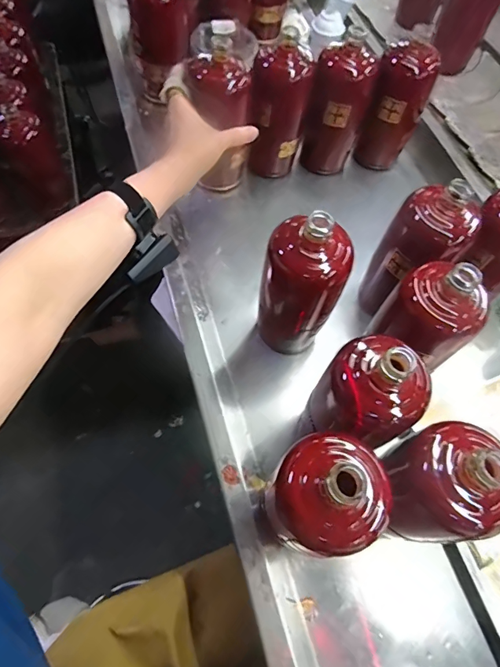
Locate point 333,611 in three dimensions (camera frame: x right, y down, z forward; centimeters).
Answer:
(7.8, 26.1, 39.4)

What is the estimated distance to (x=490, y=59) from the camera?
788 mm

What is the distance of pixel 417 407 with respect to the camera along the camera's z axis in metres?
0.320

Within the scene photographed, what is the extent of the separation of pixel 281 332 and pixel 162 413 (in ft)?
2.510

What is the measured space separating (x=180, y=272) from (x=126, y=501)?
0.778 meters

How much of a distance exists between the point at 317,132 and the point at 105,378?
82.9cm

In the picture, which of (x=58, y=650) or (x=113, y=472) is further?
(x=113, y=472)

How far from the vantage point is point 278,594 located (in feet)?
1.283

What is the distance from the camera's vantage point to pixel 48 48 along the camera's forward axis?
106.9cm

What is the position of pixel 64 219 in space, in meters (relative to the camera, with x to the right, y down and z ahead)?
(-0.165, -0.101, 0.372)

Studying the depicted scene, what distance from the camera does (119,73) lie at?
2.422 feet

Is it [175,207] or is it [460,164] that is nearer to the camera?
[175,207]

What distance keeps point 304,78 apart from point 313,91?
0.043 m

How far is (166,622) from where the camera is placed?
0.471 m

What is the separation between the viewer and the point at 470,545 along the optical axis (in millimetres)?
421

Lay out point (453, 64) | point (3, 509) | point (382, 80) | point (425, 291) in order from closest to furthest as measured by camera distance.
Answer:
point (425, 291) < point (382, 80) < point (453, 64) < point (3, 509)

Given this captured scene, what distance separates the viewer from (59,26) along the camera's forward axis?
3.679 feet

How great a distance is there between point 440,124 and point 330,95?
24.4 centimetres

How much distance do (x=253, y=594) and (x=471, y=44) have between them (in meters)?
0.902

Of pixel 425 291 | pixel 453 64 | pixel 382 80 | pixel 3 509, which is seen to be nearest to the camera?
pixel 425 291

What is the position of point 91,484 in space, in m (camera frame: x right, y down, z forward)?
(-0.410, 0.391, 1.085)

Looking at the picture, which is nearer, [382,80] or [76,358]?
[382,80]

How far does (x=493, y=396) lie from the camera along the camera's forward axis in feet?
1.556
